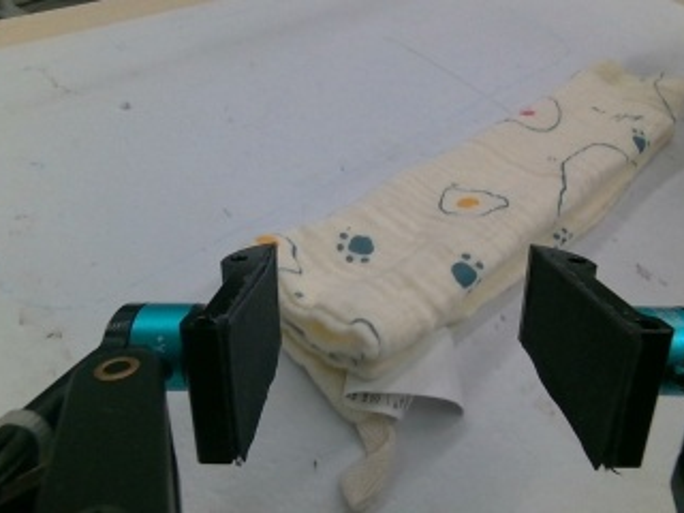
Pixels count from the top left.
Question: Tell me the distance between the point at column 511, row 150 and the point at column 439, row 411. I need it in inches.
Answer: 5.5 inches

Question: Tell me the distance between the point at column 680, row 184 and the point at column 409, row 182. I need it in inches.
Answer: 7.1 inches

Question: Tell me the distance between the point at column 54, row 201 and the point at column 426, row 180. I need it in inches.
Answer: 6.7 inches

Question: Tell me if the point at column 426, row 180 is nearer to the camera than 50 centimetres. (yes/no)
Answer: yes

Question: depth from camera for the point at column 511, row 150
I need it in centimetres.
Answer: 23.6 centimetres

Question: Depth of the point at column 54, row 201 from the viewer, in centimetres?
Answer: 21.3 centimetres

